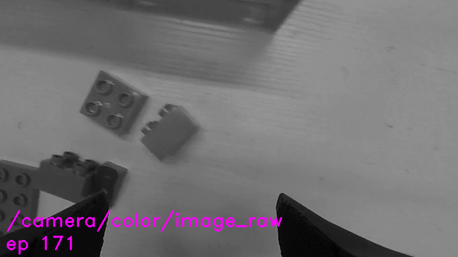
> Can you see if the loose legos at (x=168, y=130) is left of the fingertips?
yes
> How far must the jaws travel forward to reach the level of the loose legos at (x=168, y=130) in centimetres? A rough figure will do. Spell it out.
six centimetres
